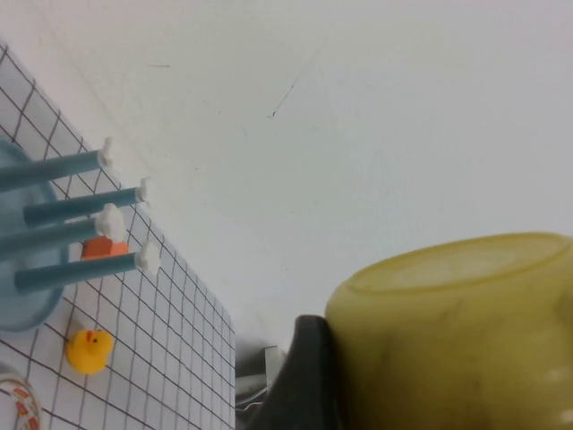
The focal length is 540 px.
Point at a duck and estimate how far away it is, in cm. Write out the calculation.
Position in the image: (88, 349)
Opposite edges: (89, 330), (89, 374)
Size in pixels = 374 - 330 = 44 px
Physical size ~ 5.2 cm
Depth = focal length * physical size / size in pixels = 540 * 5.2 / 44 = 63.8 cm
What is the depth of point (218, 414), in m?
1.07
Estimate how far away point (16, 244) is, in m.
0.49
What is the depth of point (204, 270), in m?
1.02
